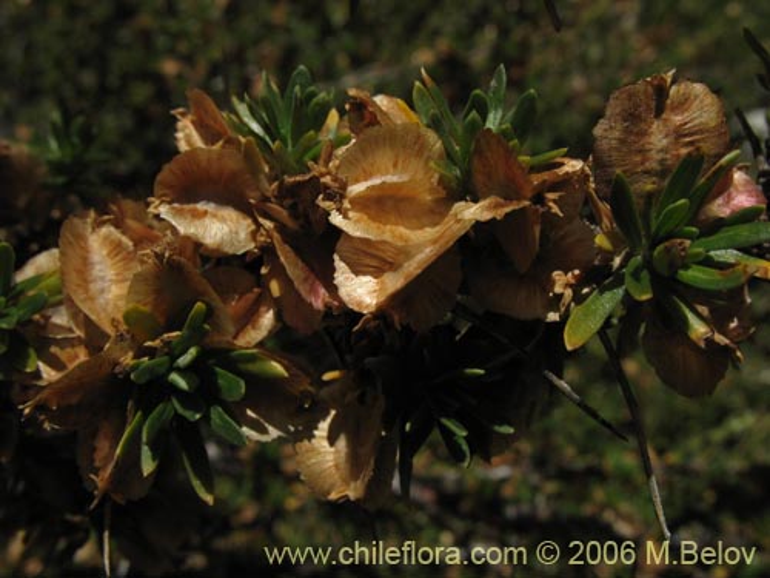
Operator: Say whether the thin branch at (636, 430) is located less than 0.3 m from the camera that shot this. Return a boolean.
Robot: true
Operator: In terms of distance from the camera, does the spot at pixel (53, 179) exceed the rosette of leaves at (187, 393)? Return a boolean.
Robot: true
Operator: Estimate the distance from the camera to the green leaf at (413, 443). Reply in plain English.
Robot: About 0.164 m from the camera.
Operator: How far does the brown dried petal at (402, 256) lie from the point of view of this shot? Reply in plain English.
Robot: Close to 0.149 m.
Operator: Give me the depth of the spot at pixel (496, 159). Reply in plain English.
Robot: Close to 0.147 m.
Operator: Camera-to-spot at pixel (296, 97) range? Reply in plain English.
Robot: Depth: 0.163 m.
Operator: Give me the range from the camera to the spot at pixel (642, 190). Reply in plain English.
Robot: 0.153 m, roughly.
